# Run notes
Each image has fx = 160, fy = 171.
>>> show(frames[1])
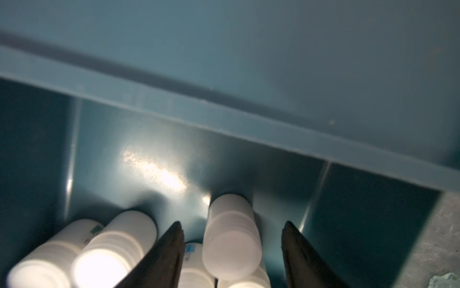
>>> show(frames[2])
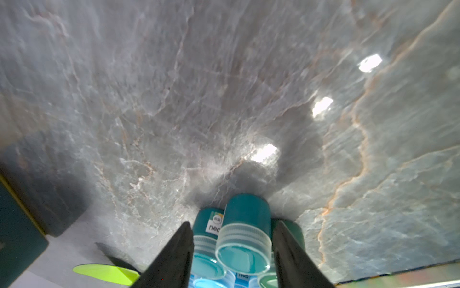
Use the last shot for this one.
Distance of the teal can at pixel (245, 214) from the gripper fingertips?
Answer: 13 mm.
